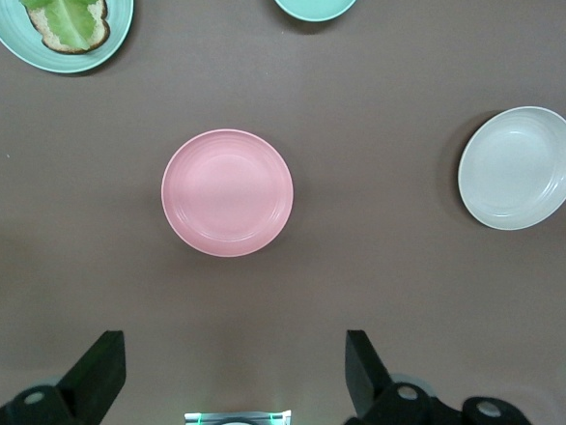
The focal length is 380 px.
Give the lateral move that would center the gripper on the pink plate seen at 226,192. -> Left by 42 millimeters.
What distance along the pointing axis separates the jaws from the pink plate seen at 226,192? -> 424 millimeters.
